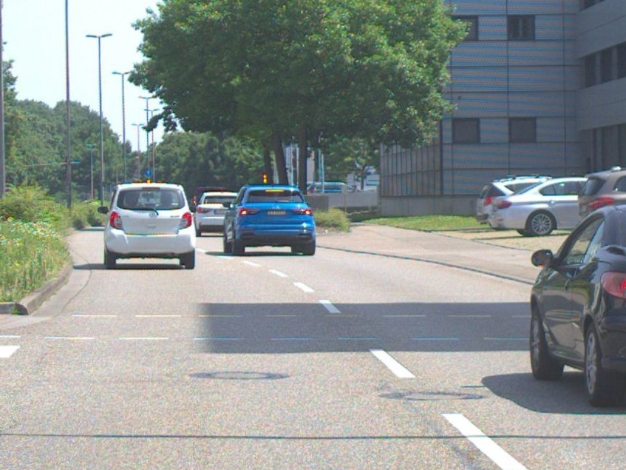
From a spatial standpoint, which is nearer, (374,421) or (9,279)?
(374,421)

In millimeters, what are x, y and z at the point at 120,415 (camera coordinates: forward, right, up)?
(16560, -1259, -1174)

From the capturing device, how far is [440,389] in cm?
1870

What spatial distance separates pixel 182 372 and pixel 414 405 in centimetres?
327

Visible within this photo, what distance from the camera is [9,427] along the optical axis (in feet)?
50.9

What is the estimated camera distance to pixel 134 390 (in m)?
18.6

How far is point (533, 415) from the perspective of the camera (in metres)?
16.7

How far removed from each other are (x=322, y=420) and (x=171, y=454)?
225cm

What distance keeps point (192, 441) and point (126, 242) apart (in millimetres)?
29518

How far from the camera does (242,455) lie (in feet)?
46.6

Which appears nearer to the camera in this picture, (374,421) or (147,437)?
(147,437)

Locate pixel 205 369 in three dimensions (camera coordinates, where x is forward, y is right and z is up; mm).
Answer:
(20773, -886, -1095)

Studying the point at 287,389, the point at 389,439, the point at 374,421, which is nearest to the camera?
the point at 389,439

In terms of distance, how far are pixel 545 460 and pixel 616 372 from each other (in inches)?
127

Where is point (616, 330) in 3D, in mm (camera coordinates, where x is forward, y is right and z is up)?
(16866, 2011, -629)

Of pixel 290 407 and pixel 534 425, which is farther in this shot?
pixel 290 407

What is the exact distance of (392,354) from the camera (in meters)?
22.5

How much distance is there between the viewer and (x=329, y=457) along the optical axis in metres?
14.2

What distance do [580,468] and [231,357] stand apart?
28.9 ft

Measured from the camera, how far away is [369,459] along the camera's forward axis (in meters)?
14.1

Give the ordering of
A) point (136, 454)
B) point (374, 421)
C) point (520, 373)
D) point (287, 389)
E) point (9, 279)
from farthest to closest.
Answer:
point (9, 279) > point (520, 373) > point (287, 389) > point (374, 421) > point (136, 454)

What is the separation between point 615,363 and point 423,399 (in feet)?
5.09

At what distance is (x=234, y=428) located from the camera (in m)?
15.7
